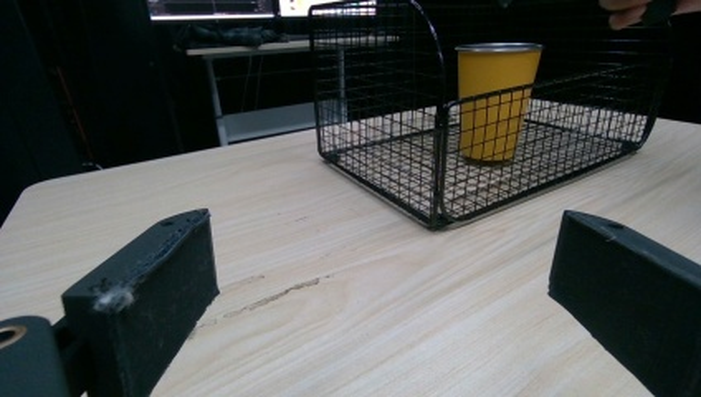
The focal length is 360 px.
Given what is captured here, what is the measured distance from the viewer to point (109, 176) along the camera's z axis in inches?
16.69

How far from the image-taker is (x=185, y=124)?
215.2cm

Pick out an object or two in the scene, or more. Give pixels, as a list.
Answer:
- cup (498, 100)

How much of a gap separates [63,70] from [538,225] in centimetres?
216.9

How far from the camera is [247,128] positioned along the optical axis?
2.062 meters

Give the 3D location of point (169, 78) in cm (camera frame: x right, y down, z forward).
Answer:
(-103.3, -68.5, 203.2)

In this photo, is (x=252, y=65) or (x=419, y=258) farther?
(x=252, y=65)

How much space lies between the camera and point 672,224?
277 mm

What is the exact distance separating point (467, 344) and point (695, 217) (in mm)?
246

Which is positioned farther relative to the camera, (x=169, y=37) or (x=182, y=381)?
(x=169, y=37)

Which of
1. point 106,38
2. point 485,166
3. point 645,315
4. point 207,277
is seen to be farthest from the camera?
point 106,38

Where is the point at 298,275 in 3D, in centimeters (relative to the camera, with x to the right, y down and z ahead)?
(-3.5, 5.2, 24.2)

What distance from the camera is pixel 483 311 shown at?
204 mm

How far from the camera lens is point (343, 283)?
0.232 meters

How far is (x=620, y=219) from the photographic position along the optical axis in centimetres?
28.7

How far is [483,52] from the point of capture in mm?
366

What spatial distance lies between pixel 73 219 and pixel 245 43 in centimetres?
173.1

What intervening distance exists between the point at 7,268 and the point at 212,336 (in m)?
0.192
